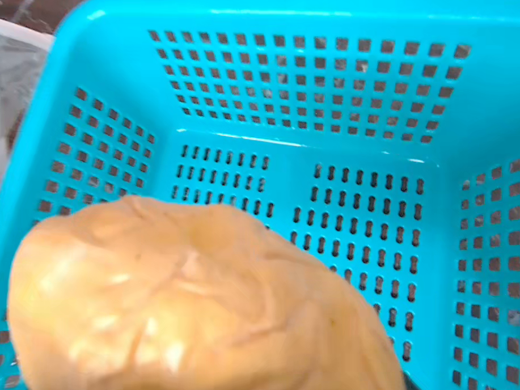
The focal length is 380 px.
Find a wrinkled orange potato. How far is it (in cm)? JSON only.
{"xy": [206, 339], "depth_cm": 6.1}
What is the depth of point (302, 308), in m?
0.066
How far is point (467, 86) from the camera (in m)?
0.186
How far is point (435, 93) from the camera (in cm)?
19.9
